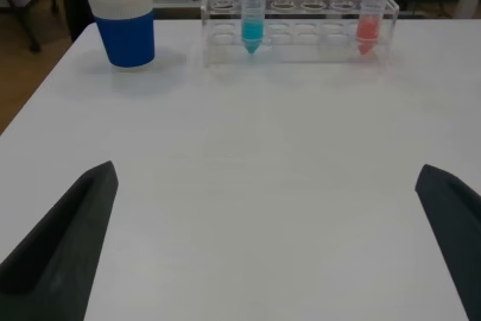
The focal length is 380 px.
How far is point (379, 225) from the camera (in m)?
0.301
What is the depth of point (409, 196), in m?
0.324
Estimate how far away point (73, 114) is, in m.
0.417
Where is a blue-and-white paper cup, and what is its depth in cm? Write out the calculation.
Pixel: (126, 37)
Endpoints: (97, 24), (152, 23)
Size in the image = sqrt((152 - 97)**2 + (24 - 23)**2) = 55 px
Real size ~ 6.3 cm
Depth = focal length * real size / size in the image = 380 * 6.3 / 55 = 43.5 cm
